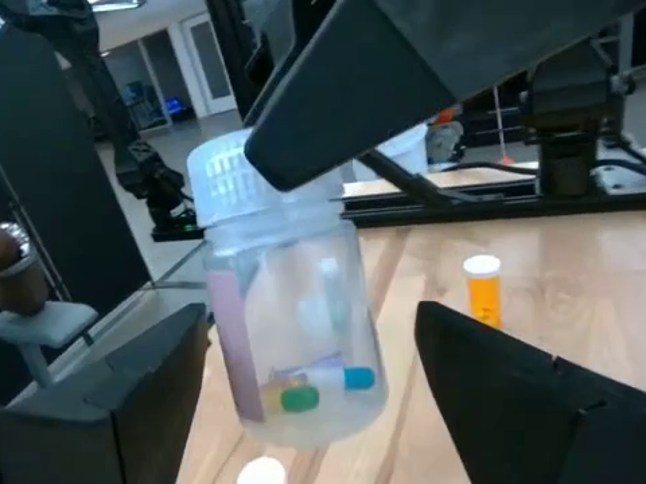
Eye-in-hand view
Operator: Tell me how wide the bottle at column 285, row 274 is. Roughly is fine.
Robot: The width across the bottle at column 285, row 274 works out to 3 cm.
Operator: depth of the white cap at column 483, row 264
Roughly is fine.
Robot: The camera's distance to the white cap at column 483, row 264 comes out to 35 cm.
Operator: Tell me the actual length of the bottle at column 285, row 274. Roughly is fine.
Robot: The true length of the bottle at column 285, row 274, not its pixel size, is 5 cm.
